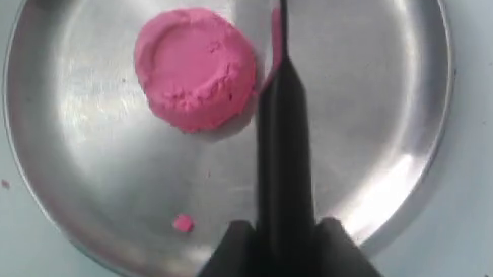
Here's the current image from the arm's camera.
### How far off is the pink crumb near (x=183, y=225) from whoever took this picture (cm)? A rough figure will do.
Approximately 29 cm

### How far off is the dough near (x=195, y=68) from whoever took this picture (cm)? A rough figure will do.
Approximately 28 cm

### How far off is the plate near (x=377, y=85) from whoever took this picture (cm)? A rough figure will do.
Approximately 29 cm

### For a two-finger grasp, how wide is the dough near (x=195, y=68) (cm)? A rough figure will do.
Approximately 7 cm

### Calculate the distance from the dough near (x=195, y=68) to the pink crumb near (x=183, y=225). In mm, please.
Approximately 91 mm

